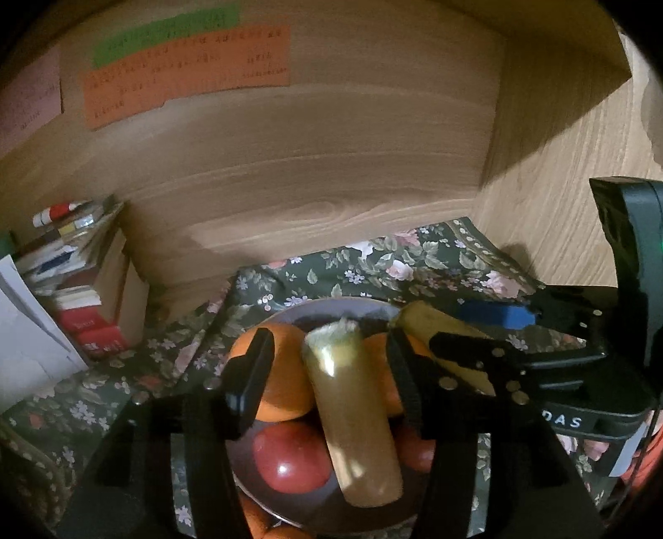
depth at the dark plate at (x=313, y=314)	22.6 cm
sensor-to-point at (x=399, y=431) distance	12.9 cm
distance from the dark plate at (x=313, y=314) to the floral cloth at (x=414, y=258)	17.0 cm
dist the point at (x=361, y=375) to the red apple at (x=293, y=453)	5.9 cm
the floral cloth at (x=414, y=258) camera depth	32.7 cm
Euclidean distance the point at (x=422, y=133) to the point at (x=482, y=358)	27.9 cm
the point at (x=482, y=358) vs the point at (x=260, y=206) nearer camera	the point at (x=482, y=358)
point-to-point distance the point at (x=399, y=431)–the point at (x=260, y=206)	24.8 cm
